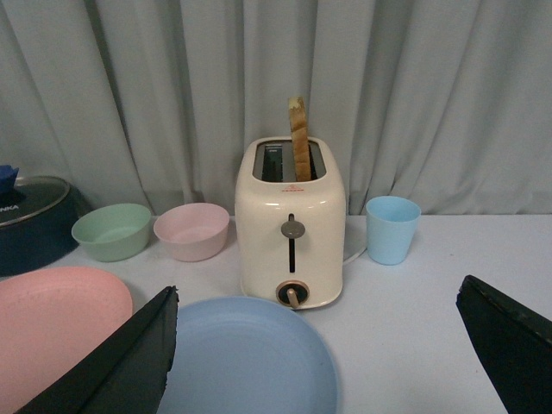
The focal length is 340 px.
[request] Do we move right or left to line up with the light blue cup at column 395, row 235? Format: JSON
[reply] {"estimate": "right"}
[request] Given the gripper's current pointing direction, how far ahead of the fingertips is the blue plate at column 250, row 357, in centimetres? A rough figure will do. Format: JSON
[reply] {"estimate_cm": 17}
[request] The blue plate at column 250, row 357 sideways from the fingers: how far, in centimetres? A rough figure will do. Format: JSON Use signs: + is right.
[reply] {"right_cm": -4}
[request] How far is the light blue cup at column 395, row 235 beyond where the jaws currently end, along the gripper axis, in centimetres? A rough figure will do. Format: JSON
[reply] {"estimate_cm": 32}
